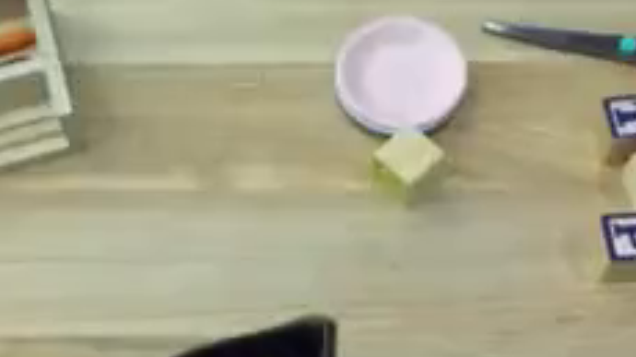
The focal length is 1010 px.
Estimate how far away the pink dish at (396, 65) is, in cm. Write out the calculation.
True size: about 8.0 cm
Edge pixels: (335, 76), (465, 76)
Size in pixels = 465 - 335 = 130 px
Distance from the camera = focal length * true size / size in pixels = 1010 * 8.0 / 130 = 62.2 cm
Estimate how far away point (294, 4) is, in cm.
66.3
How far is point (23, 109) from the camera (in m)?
0.618
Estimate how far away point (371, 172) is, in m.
0.607
